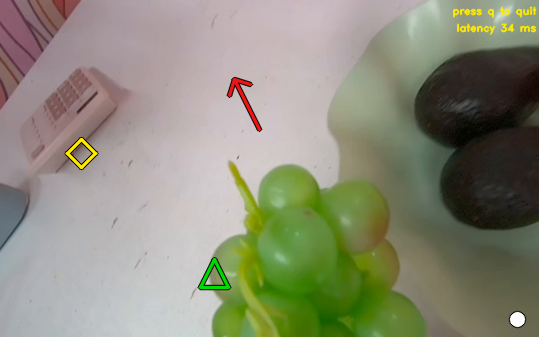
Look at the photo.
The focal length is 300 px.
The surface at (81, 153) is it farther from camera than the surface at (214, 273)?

yep

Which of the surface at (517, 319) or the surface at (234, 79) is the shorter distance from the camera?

surface at (517, 319)

